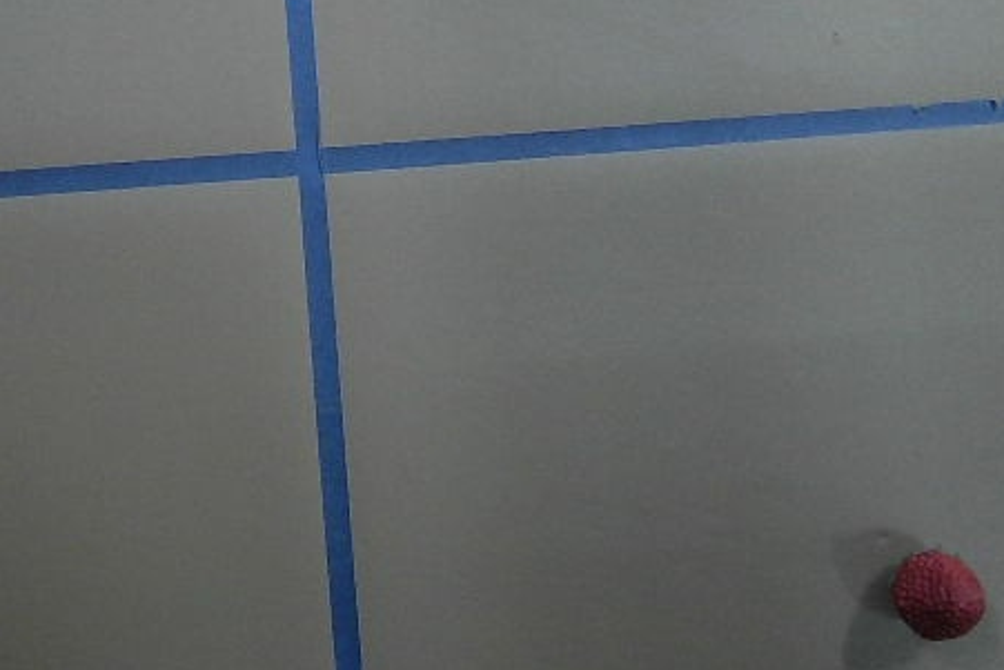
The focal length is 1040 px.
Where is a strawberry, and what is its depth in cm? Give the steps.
Position in the image: (940, 604)
Endpoints: (909, 624), (967, 566)
Size in pixels = √((967 - 909)² + (624 - 566)²) = 82 px
Actual size ≈ 2.9 cm
Depth = focal length · actual size / size in pixels = 1040 · 2.9 / 82 = 36.8 cm
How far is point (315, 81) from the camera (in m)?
0.389
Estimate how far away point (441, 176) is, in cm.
38.9
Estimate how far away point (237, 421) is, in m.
0.383
